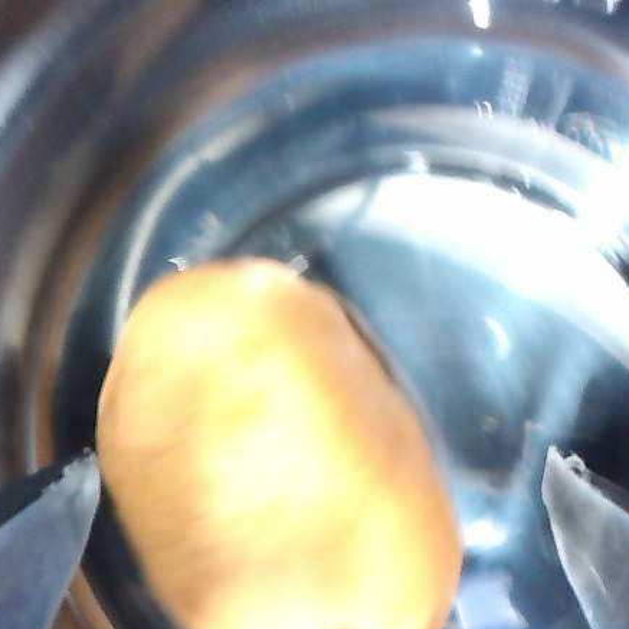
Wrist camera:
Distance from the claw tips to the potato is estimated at 3.6 cm.
